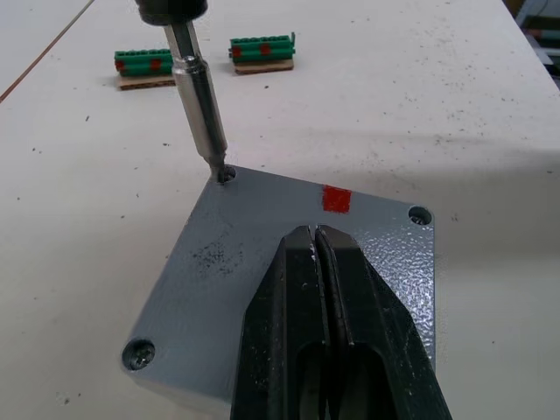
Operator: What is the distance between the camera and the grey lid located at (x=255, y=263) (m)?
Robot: ~0.101 metres.
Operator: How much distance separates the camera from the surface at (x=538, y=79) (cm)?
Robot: ~27.4 centimetres.
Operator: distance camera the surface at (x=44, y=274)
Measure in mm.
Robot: ~158 millimetres.
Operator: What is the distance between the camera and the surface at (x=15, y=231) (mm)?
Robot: ~171 millimetres.
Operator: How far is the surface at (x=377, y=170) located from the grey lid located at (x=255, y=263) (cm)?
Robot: ~12.7 centimetres.
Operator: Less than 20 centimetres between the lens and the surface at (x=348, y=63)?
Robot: No.
